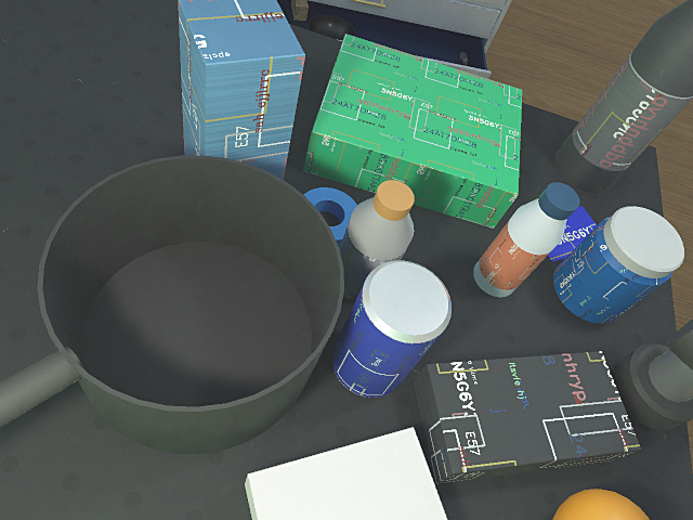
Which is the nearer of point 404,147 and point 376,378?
point 376,378

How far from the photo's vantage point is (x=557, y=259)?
0.61 metres

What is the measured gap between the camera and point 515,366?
0.48m

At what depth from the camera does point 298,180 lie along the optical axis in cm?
59.5

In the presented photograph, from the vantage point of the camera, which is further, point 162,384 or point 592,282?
point 592,282

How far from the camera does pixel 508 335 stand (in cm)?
54.7

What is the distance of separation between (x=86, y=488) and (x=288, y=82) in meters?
0.32

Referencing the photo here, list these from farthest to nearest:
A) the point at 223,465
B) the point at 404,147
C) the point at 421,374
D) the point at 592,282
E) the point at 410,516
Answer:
the point at 404,147 → the point at 592,282 → the point at 421,374 → the point at 223,465 → the point at 410,516

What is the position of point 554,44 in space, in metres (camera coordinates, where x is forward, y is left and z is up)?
(2.106, -0.771, 0.796)

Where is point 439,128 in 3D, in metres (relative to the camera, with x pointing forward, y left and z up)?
(0.593, -0.096, 0.137)

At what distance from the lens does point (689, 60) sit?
1.715ft

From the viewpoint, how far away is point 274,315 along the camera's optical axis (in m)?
0.50

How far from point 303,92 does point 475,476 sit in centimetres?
45.2

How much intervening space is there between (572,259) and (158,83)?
47.4cm

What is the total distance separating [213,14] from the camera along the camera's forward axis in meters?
0.40

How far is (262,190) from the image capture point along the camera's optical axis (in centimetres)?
45.8

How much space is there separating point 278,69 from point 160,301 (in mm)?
220
